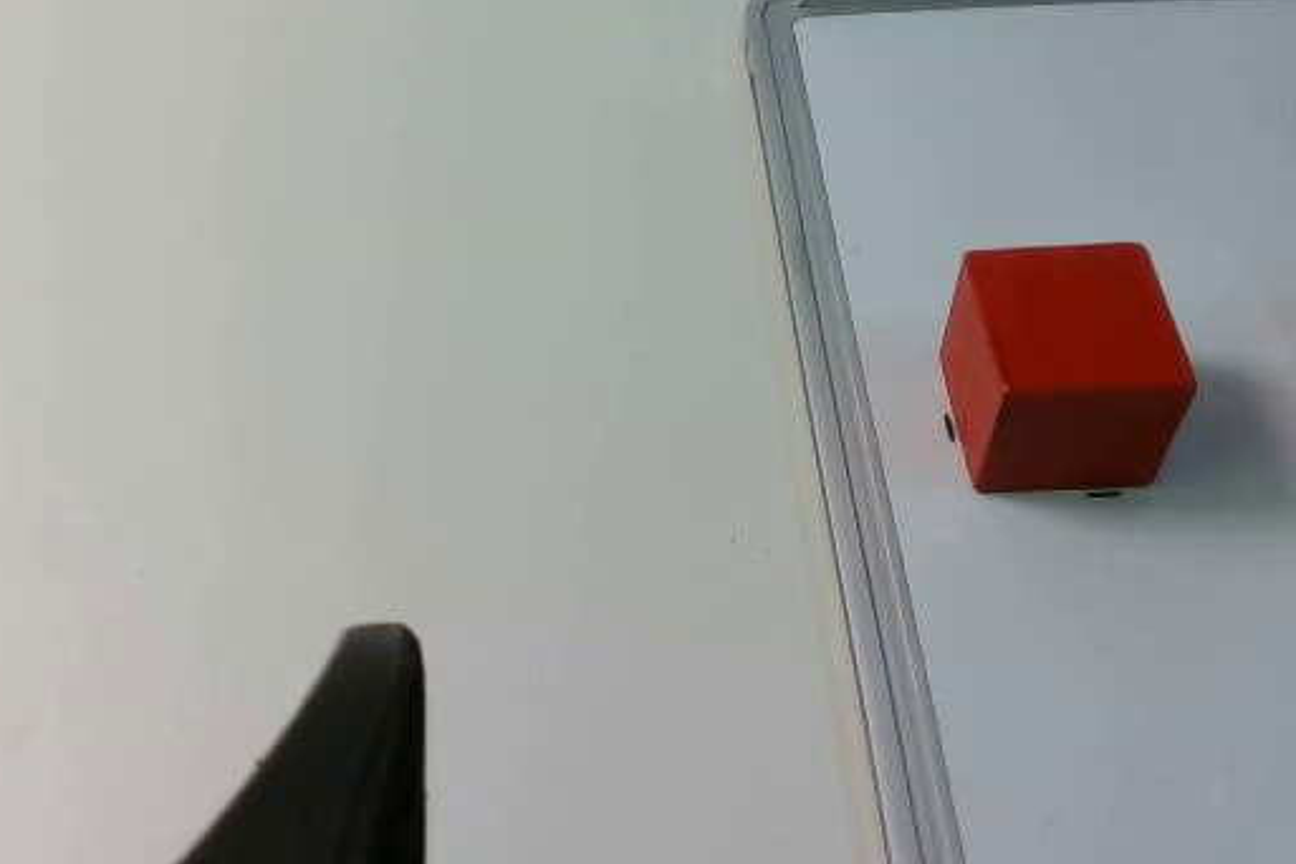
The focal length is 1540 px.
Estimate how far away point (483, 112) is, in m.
0.570
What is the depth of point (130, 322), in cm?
50.7
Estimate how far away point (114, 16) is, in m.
0.615
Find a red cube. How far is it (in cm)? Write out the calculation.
Pixel: (1069, 375)
Edges: (946, 375), (1189, 361)
Size in the image = √((1189 - 946)² + (375 - 361)²) = 243 px
Actual size ≈ 6.9 cm
Depth = focal length × actual size / size in the image = 1540 × 6.9 / 243 = 43.7 cm
